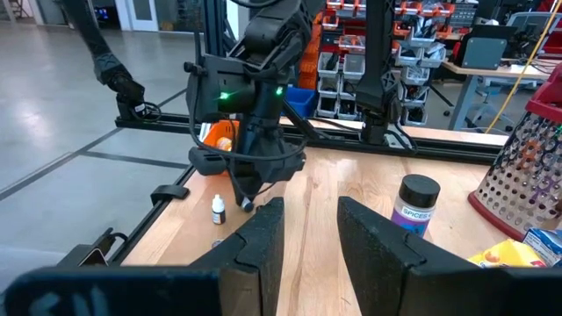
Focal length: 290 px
**Question:** Ranking the surface at <354, 231> and the surface at <35, 84> by distance from the camera, which comes out farther?
Options: the surface at <35, 84> | the surface at <354, 231>
**Answer:** the surface at <35, 84>

**Question:** Determine the distance from the surface at <226, 205> to the surface at <83, 201>.
Options: 1.76 meters | 0.98 meters
**Answer:** 1.76 meters

**Question:** Of the two, the surface at <226, 205> and the surface at <67, 108>, which one is farther back?
Options: the surface at <226, 205> | the surface at <67, 108>
**Answer:** the surface at <67, 108>

**Question:** is the surface at <120, 32> behind the surface at <83, 201> depth-wise
Options: No | Yes
**Answer:** Yes

**Question:** Give me the depth of the surface at <47, 51>.
Options: 15.98 meters | 28.25 meters | 5.11 meters | 9.03 meters
**Answer:** 5.11 meters

**Question:** Please determine how far apart the surface at <354, 231> and the surface at <47, 51> are.
Options: 3.52 meters | 1.79 meters | 13.53 meters | 6.90 meters
**Answer:** 6.90 meters

